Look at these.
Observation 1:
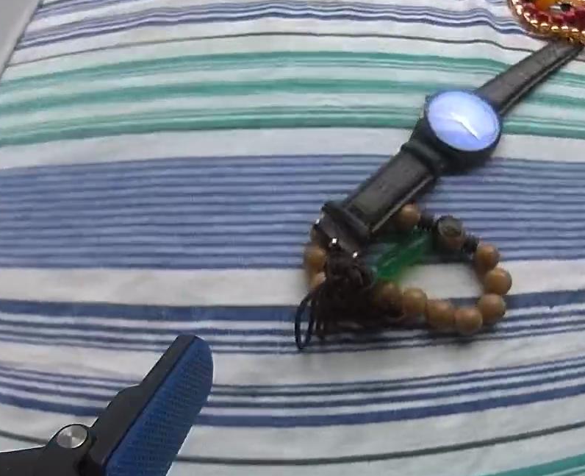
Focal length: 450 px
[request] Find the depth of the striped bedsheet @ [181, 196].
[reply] ~193 mm
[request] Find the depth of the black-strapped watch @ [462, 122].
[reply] ~194 mm
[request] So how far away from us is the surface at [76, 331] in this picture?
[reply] ~172 mm
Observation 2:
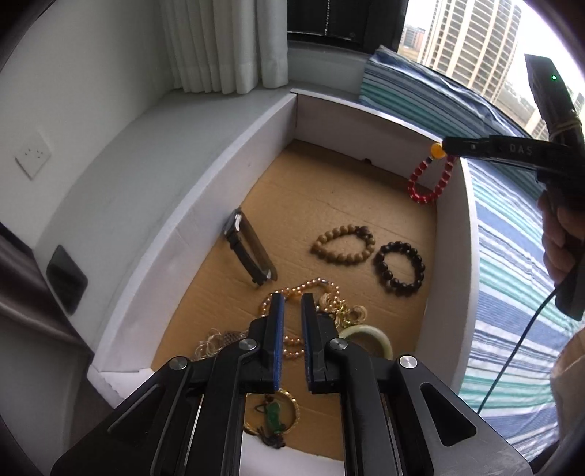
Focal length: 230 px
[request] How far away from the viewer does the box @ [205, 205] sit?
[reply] ~230 mm
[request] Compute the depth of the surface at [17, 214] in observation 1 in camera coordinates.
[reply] ~194 mm
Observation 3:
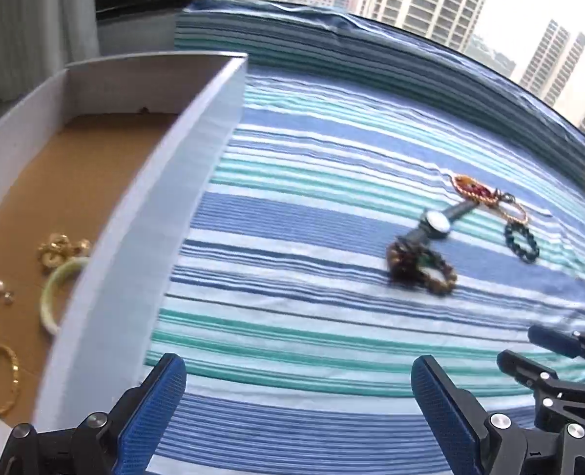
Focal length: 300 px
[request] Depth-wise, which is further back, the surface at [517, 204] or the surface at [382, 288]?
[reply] the surface at [517, 204]
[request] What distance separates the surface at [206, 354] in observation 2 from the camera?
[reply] ~215 mm
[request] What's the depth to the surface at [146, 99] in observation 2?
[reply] ~477 mm
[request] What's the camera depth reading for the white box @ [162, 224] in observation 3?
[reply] ~210 mm
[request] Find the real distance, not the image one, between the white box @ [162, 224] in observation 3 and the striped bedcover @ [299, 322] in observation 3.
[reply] ~133 mm
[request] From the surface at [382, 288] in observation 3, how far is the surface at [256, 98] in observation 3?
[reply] ~372 mm
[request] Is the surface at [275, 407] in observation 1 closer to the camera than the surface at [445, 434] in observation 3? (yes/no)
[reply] no
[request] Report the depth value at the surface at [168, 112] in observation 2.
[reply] ~470 mm
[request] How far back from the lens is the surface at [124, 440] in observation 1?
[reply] ~76 mm
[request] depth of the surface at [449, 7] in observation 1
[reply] ~235 mm
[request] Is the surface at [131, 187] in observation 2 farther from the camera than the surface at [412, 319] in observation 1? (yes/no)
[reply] yes
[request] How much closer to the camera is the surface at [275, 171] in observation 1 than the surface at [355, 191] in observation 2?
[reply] 140 mm
